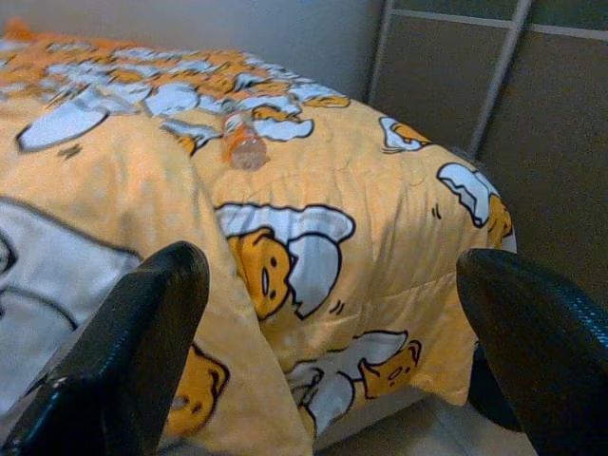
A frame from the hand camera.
**Could you tell me how far apart pixel x=205, y=206 and the bottle seen at x=245, y=143 really are? Reply in plain English.**
Measured in 3D, the distance from pixel x=205, y=206 to the bottle seen at x=245, y=143 is 178 millimetres.

**Could you tell me how far apart pixel x=96, y=317 and pixel x=294, y=416 really are? Reply in plain English.**
Measured in 3D, the distance from pixel x=96, y=317 to pixel x=294, y=416 is 403 millimetres.

**Could you tell me how far apart pixel x=391, y=379 and pixel x=275, y=145 really are? Reply in plain English.**
Measured in 3D, the distance from pixel x=391, y=379 to pixel x=275, y=145 is 441 millimetres.

**Could you tell me how far apart pixel x=372, y=155 and pixel x=387, y=237 really are? Reply in plain English.**
Measured in 3D, the distance from pixel x=372, y=155 to pixel x=387, y=237 is 169 millimetres.

**From where the camera stands, is pixel x=294, y=416 or pixel x=372, y=155 closer? Reply in plain English.**
Depth-wise, of pixel x=294, y=416 and pixel x=372, y=155, the nearer is pixel x=294, y=416.

